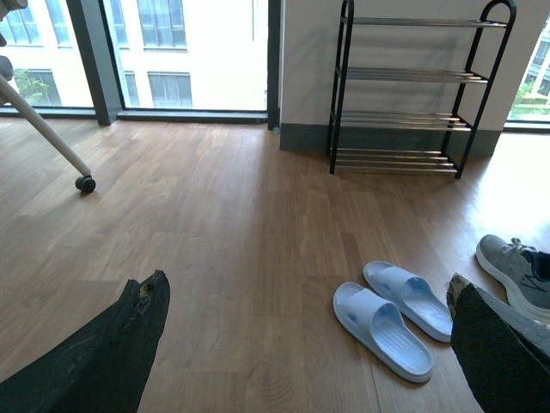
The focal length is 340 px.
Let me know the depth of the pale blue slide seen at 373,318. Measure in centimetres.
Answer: 67.1 cm from the camera.
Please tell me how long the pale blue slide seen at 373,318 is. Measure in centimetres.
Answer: around 23.3 cm
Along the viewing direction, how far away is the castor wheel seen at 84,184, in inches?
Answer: The camera is 46.2 in from the castor wheel seen at 84,184.
